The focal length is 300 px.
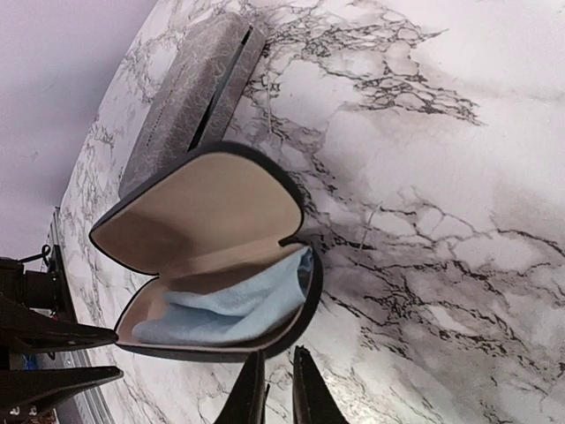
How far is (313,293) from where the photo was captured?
0.12 m

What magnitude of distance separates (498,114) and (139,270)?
233 mm

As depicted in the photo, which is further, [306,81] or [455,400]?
[306,81]

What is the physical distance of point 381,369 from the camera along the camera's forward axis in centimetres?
11.3

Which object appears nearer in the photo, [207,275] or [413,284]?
[413,284]

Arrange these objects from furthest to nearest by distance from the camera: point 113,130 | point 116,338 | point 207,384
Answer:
point 113,130 > point 207,384 > point 116,338

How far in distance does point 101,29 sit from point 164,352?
56.6 centimetres

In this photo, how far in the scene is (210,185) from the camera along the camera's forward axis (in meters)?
0.13

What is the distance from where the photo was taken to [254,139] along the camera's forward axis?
190 mm

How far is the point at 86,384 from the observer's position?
0.361 feet

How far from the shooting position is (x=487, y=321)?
0.09 meters

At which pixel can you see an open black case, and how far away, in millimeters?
[213,213], 144 millimeters

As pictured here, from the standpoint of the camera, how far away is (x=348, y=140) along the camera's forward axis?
14.8 centimetres

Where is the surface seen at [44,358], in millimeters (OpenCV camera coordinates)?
(-485, 311, 460)

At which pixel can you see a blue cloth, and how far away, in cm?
[230,309], 14.3 cm

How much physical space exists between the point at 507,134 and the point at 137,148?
9.25 inches

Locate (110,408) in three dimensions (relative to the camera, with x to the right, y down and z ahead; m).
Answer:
(-0.181, 0.218, 0.252)

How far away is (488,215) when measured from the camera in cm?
10.1

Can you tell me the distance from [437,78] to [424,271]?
0.298 ft

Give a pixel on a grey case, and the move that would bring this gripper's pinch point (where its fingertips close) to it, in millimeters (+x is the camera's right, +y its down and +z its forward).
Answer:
(186,88), offset (-59, -131, 90)
